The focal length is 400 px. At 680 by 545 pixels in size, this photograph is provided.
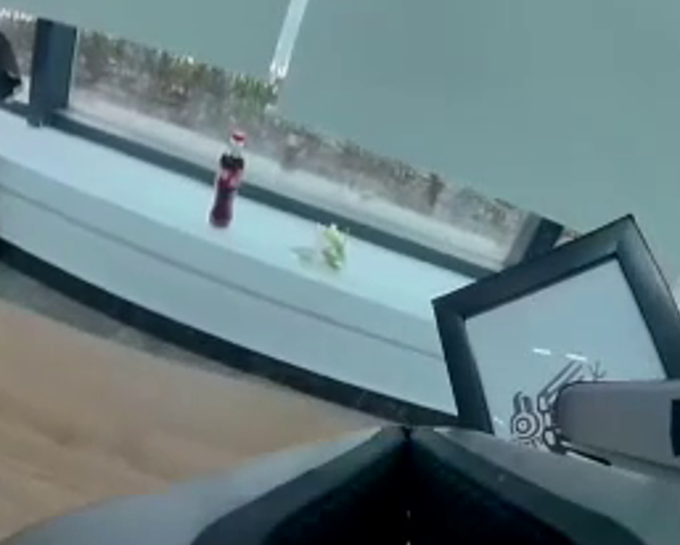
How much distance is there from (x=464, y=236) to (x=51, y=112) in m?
1.538

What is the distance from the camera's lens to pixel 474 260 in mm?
1243

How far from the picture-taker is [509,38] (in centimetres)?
83.3

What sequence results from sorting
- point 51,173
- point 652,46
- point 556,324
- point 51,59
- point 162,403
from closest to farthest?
point 556,324 < point 162,403 < point 652,46 < point 51,173 < point 51,59

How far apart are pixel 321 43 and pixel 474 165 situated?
517mm

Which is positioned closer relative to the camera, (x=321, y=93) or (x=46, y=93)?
(x=321, y=93)

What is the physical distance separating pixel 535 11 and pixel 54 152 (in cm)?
146.0

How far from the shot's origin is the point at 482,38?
84.7 cm

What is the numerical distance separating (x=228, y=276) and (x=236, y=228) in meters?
0.139

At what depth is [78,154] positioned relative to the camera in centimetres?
116.9

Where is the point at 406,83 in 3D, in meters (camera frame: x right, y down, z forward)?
(0.160, -0.483, 0.937)

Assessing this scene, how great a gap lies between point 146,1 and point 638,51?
4.457 ft

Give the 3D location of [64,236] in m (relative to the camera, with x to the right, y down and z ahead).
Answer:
(-0.835, -0.094, 1.114)

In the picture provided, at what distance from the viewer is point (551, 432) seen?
0.167 m

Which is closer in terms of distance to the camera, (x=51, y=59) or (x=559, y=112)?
(x=559, y=112)

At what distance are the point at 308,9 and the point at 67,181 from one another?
0.810m

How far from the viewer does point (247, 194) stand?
1.262 meters

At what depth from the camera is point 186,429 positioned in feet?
1.630

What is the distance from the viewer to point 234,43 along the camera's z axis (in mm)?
967

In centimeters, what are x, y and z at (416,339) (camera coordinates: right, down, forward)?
(20.0, 18.1, 103.7)

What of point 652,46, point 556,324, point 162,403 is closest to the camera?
point 556,324

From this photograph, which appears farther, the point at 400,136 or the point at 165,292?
the point at 165,292

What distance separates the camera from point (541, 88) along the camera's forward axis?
0.873 m
